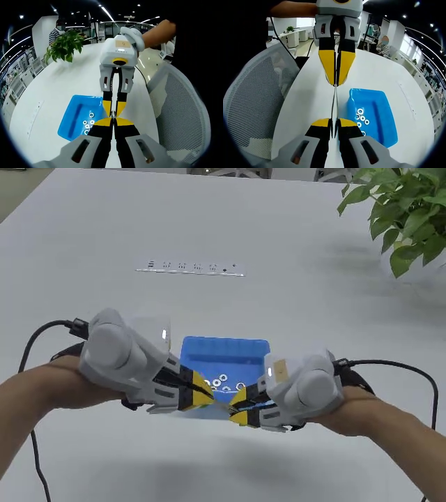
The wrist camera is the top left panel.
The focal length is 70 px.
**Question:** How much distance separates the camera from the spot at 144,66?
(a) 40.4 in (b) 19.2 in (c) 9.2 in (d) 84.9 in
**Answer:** (d)

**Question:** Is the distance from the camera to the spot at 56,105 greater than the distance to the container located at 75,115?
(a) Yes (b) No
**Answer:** (a)

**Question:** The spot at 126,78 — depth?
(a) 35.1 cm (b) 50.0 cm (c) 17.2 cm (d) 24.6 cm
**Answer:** (c)

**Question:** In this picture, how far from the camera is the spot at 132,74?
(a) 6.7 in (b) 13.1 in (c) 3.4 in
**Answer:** (a)

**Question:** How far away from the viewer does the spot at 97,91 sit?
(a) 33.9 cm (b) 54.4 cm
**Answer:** (a)

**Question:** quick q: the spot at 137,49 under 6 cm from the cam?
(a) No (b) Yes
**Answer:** (a)

